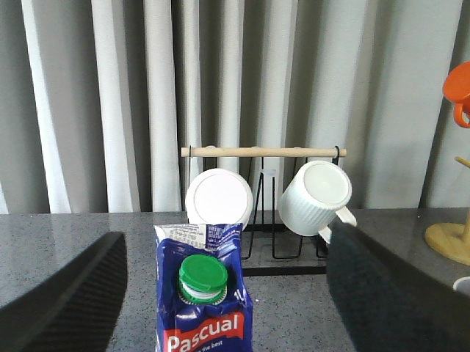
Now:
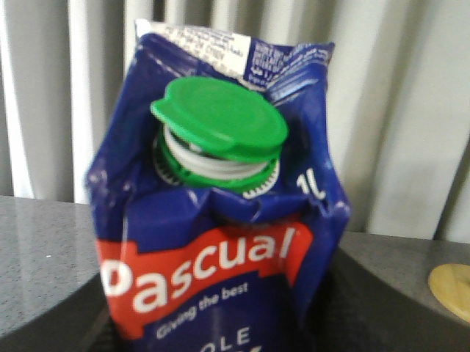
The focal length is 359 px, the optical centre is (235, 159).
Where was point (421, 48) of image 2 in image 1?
[393, 50]
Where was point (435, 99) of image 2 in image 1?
[408, 90]
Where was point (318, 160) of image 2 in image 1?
moved
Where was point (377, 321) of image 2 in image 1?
on the gripper
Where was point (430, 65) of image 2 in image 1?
[402, 64]
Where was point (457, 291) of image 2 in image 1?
[449, 242]
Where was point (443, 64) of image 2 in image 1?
[412, 61]
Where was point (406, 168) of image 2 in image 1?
[391, 150]
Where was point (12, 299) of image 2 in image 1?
hidden
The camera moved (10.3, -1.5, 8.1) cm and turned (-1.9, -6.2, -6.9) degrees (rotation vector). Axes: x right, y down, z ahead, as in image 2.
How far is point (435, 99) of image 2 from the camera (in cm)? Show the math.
Match in image 1: (408, 90)
Lens distortion: small
With the camera's turn undone = (408, 90) rotated by (1.9, 6.2, 6.9) degrees = (468, 98)
Parallax in x = 468 - 435 = 33 px
Pixels from centre = 468 - 235 = 233 px
Depth = (focal length * move right - pixels from centre * move ahead) / parallax = (359 * 10.3 - 233 * 8.1) / 33 = (3697.7 - 1887.3) / 33 = 1810.4 / 33 = 54.9 cm
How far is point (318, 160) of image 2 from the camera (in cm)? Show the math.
Match in image 1: it moved, so can't triangulate
Estimated depth ~ 7.6 cm
